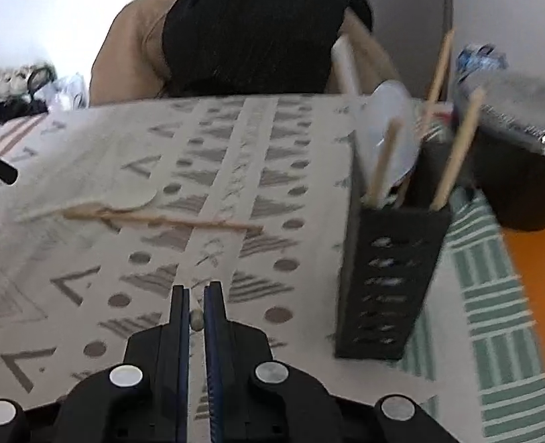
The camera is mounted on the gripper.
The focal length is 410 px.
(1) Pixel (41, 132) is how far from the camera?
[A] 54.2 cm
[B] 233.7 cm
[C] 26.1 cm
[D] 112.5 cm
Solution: [A] 54.2 cm
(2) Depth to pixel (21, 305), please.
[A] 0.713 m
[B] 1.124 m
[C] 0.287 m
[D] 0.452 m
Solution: [C] 0.287 m
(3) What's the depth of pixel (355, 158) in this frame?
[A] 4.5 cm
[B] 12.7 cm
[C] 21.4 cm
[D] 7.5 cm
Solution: [C] 21.4 cm
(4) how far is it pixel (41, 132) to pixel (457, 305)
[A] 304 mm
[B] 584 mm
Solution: [B] 584 mm
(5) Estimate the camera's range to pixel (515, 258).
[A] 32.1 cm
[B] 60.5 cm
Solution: [A] 32.1 cm
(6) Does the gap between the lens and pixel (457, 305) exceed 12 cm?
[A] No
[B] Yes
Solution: [B] Yes
